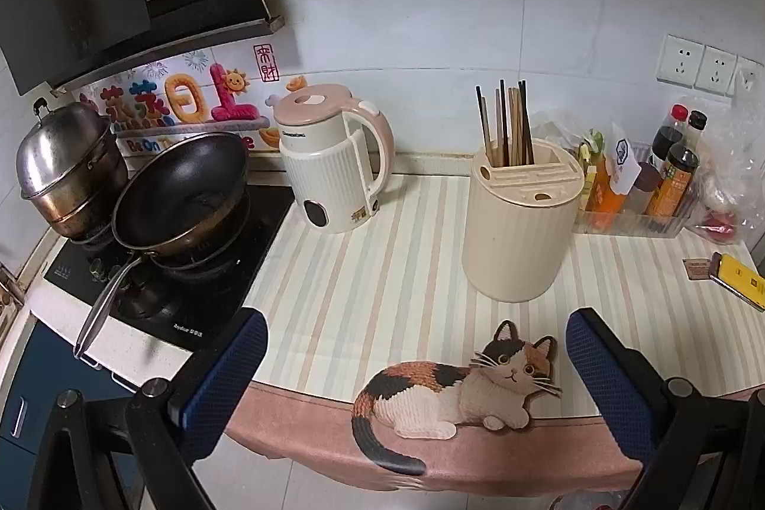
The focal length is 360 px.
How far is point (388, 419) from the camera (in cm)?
41.7
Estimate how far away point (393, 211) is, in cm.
68.3
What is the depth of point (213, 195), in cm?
64.2
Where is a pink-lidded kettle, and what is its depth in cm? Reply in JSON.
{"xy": [321, 121], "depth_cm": 51.2}
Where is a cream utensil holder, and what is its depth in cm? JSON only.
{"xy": [522, 209], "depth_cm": 40.0}
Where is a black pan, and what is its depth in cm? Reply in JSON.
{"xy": [173, 206], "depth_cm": 62.7}
